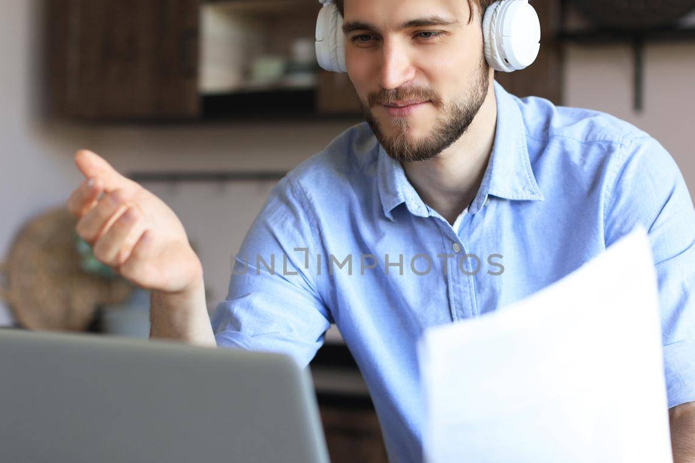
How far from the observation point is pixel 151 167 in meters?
3.73

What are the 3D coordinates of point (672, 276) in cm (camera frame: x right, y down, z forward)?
(41, 6, 126)

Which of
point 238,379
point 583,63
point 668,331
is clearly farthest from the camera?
point 583,63

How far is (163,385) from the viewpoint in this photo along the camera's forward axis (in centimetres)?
69

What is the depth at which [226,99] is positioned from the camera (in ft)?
10.8

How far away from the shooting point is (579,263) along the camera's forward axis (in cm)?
136

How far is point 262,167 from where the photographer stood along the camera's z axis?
3.49 meters

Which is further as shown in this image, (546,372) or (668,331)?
(668,331)

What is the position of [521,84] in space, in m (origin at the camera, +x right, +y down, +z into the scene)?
(0.50, -0.42, 2.83)

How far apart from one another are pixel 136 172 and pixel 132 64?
473mm

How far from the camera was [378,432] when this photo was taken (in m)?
2.75

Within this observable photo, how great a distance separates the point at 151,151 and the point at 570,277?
3.20 m

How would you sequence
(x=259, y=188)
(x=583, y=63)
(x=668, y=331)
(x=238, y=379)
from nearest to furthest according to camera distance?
(x=238, y=379) → (x=668, y=331) → (x=583, y=63) → (x=259, y=188)

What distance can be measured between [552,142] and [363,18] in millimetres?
330

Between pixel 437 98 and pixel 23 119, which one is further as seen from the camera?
pixel 23 119

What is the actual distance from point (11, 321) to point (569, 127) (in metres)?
2.62

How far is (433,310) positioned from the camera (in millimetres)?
1415

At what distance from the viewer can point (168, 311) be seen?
1151 mm

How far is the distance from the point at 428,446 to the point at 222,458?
0.48ft

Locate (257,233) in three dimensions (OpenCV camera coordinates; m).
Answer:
(-0.14, 0.00, 1.50)

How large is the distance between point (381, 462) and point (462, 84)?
5.15ft

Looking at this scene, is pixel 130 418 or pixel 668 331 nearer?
pixel 130 418

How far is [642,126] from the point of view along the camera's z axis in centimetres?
285
